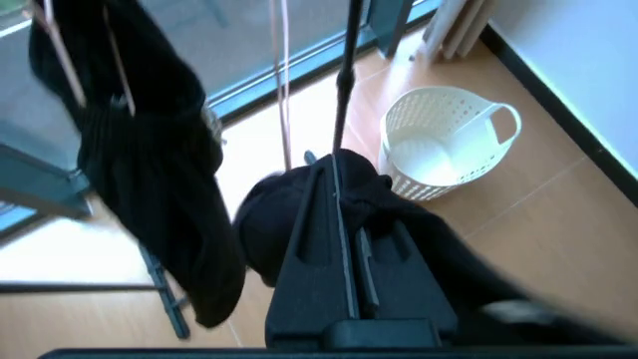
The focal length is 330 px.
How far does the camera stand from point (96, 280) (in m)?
1.260

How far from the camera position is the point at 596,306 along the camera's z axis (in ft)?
4.035

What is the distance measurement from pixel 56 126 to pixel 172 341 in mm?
863

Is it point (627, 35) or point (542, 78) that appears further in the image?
point (542, 78)

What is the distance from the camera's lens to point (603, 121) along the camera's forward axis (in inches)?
51.78

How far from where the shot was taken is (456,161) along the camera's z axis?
1.363 meters

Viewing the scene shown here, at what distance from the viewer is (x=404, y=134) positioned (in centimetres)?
140.2

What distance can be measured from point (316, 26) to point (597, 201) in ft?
4.604

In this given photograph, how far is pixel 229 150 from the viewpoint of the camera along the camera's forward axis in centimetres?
141.9

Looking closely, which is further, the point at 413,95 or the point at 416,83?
the point at 416,83

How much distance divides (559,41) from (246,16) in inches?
48.79

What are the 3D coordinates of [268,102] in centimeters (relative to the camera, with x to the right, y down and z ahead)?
(-20.4, -35.1, 148.1)

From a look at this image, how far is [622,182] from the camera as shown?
4.445 feet

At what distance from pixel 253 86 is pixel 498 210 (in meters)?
1.176

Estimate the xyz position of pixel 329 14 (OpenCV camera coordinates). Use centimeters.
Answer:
(6.5, -68.7, 135.3)

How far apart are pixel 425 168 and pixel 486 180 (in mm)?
276

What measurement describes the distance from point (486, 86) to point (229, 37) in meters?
1.188

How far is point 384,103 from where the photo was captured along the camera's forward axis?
150.7 cm

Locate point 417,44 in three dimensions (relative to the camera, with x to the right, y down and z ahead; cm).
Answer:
(51.0, -66.8, 160.3)

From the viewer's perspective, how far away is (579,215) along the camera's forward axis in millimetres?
1349
